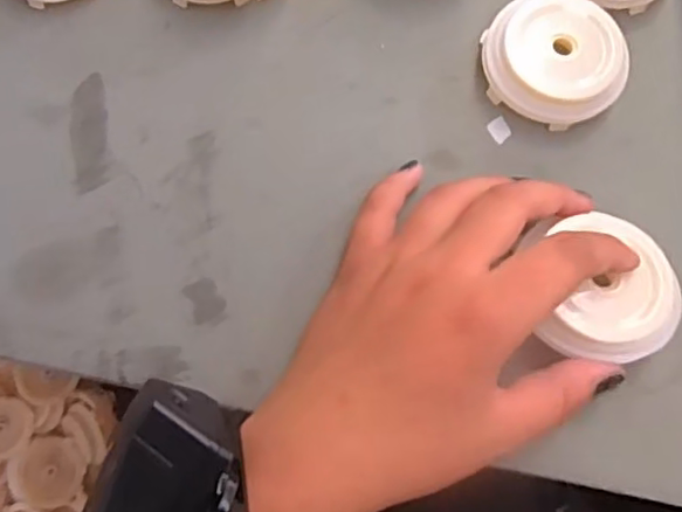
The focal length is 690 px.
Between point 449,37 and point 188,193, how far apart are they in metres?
0.138

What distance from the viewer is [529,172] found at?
310 millimetres

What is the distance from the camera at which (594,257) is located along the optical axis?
0.815ft

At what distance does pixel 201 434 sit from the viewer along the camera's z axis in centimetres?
21.4

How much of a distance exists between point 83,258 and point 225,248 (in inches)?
2.41

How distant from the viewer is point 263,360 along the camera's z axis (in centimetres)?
28.5

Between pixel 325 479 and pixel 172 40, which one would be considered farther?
pixel 172 40

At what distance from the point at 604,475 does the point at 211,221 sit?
0.583 ft

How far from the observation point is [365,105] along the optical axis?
0.305 m

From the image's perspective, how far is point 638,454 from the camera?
28.9 centimetres

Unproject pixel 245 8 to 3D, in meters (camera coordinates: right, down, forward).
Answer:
(-0.046, -0.117, 0.309)

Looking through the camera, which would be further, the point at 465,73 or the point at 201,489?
the point at 465,73

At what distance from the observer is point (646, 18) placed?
1.065 ft

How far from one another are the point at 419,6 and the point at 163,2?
12.0 cm

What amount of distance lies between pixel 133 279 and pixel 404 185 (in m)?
0.120

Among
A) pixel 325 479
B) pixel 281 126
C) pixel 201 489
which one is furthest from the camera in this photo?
pixel 281 126

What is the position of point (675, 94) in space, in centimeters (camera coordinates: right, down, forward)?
(14.3, -7.3, 31.8)

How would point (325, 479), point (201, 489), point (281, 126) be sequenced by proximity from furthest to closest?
1. point (281, 126)
2. point (325, 479)
3. point (201, 489)

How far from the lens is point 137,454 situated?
0.208 meters

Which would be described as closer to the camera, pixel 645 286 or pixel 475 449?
pixel 475 449

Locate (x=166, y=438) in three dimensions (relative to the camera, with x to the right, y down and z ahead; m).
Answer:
(-0.053, 0.053, 0.210)

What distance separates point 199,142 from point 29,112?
3.16 inches

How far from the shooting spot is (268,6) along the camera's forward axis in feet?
1.020
